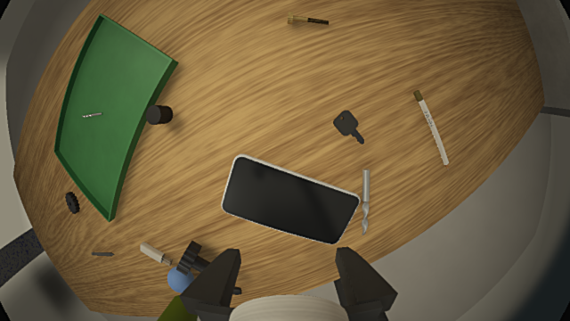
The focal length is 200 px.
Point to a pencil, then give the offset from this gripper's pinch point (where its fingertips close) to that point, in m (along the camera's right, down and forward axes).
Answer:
(432,127), offset (0.186, -0.108, 0.078)

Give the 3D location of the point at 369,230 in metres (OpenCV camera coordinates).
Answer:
(0.113, 0.094, 0.238)

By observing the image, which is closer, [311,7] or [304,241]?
[311,7]

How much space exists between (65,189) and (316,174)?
49.0cm

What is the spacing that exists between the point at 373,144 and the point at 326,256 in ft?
0.53

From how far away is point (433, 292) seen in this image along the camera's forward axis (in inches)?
58.24

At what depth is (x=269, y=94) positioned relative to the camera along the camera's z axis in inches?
7.84

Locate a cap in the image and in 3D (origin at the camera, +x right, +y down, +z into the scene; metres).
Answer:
[158, 114], at (-0.132, -0.048, 0.174)

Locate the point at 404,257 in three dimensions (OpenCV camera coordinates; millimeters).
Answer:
(999, 806, 1302)

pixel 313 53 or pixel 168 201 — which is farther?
pixel 168 201

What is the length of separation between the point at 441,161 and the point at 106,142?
1.574 feet

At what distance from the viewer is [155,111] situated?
0.17m

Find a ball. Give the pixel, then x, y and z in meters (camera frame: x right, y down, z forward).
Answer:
[179,280], at (-0.148, 0.168, 0.214)

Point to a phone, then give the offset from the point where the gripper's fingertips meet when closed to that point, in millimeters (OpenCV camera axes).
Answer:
(288, 201), offset (1, -20, 94)

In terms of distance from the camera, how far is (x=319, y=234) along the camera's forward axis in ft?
0.75

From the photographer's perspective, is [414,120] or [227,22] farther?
[414,120]

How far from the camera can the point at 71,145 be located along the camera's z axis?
0.20 metres

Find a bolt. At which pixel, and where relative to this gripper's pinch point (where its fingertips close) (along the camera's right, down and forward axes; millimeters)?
(190, 259), offset (-117, 54, 76)

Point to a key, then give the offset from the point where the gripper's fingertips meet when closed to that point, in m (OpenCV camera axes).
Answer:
[347, 126], offset (0.066, -0.102, 0.081)

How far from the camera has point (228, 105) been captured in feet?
0.66

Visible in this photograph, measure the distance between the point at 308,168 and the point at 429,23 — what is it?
0.885 feet

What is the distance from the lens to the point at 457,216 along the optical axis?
1241mm

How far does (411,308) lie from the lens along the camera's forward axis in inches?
60.04
